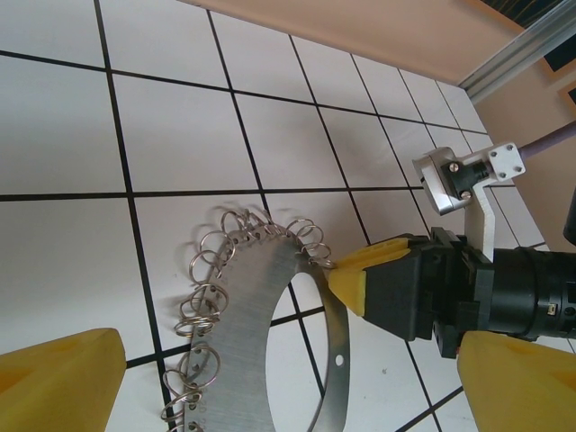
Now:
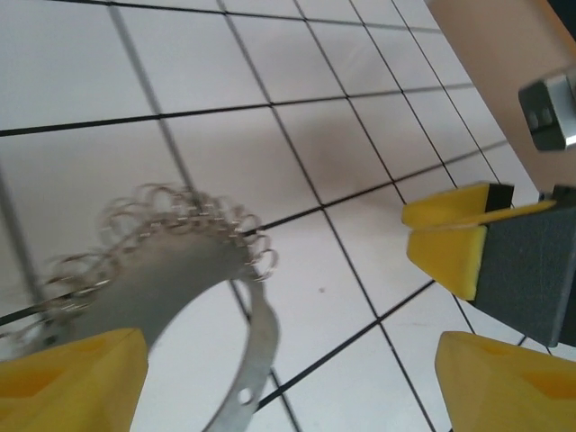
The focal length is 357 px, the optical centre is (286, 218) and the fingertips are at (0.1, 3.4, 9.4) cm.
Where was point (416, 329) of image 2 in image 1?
[465, 423]
